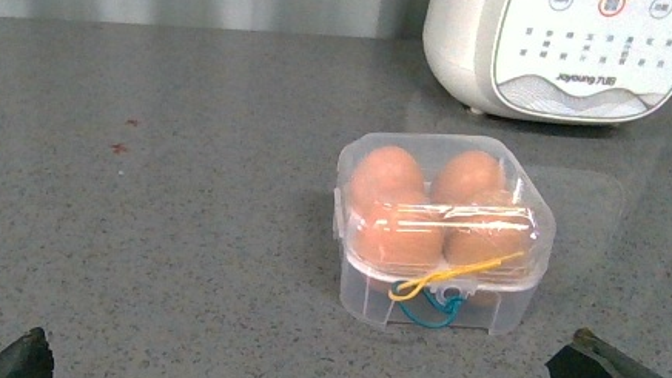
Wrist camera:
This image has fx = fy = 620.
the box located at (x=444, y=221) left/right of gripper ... right
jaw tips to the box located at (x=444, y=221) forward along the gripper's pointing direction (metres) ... 0.170
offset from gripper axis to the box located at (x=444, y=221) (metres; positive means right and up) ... 0.083, -0.073
